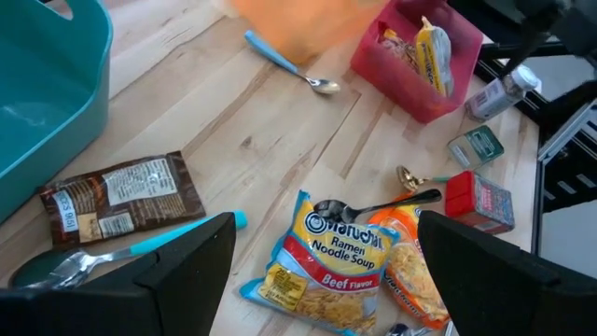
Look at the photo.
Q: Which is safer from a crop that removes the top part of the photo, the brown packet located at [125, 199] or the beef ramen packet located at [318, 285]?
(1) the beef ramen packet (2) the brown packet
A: 1
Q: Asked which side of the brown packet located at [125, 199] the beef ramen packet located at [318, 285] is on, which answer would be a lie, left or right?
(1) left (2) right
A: 1
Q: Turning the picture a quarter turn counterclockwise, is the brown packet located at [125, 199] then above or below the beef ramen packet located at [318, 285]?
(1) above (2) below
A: 2
